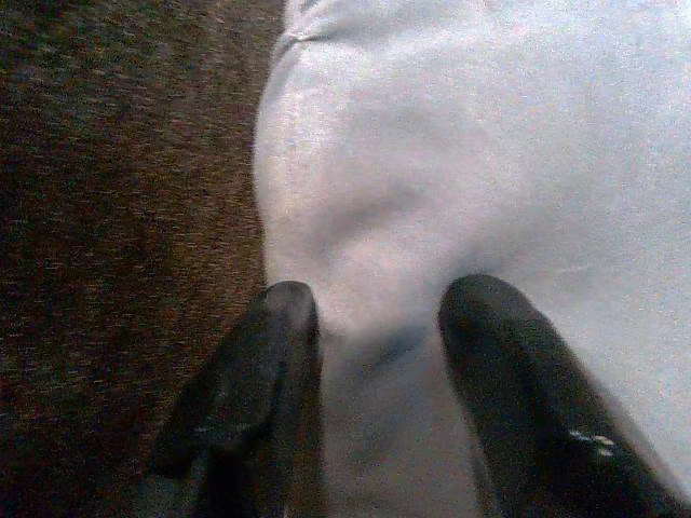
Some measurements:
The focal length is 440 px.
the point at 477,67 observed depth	10.1 cm
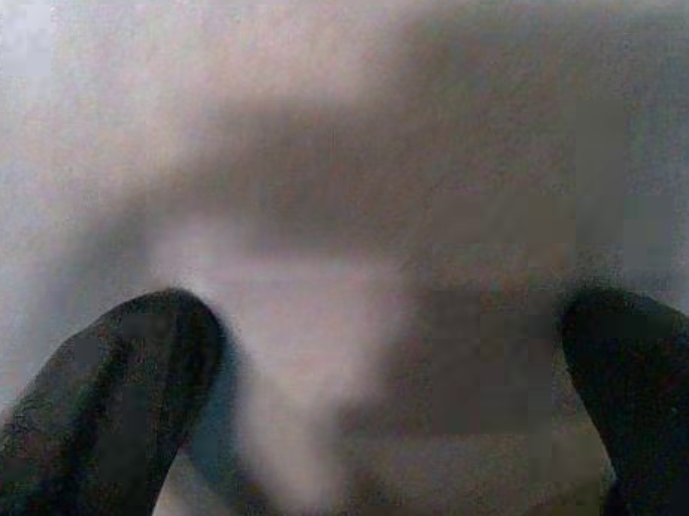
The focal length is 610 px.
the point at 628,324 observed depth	8.8 cm
